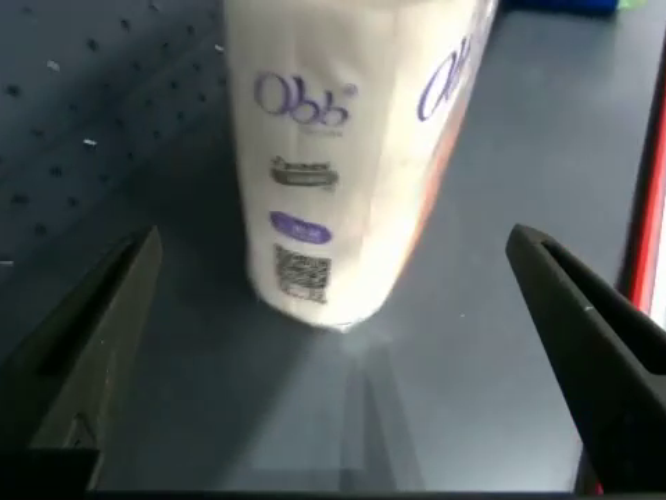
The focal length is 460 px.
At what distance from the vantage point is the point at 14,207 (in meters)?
0.236

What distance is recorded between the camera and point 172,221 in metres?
0.285

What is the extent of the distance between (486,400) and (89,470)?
7.34 inches

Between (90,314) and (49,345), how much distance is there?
0.012m

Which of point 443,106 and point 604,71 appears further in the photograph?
point 604,71

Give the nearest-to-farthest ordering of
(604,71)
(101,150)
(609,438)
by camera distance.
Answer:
(609,438) < (101,150) < (604,71)

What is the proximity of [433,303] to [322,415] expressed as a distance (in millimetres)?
84

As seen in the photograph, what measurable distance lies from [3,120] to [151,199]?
0.095 m

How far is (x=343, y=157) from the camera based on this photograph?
0.451 feet

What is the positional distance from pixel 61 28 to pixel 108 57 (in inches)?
1.22

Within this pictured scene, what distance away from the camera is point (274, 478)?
190 mm

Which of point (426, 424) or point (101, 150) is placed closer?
point (426, 424)

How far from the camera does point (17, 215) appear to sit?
0.783 ft

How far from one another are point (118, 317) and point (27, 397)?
2.7cm

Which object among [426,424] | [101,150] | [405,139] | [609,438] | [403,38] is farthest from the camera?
[101,150]

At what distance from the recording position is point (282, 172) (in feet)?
0.480

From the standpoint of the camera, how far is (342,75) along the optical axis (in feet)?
0.381

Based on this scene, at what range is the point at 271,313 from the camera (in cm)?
24.3

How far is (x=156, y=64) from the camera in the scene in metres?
0.289

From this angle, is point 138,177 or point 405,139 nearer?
point 405,139

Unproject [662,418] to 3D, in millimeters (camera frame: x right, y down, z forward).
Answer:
(52, 27, 73)

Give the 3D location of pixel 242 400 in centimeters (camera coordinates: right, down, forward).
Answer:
(-4.4, 7.2, 21.2)

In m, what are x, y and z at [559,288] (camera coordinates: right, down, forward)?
(0.051, 0.009, 0.103)
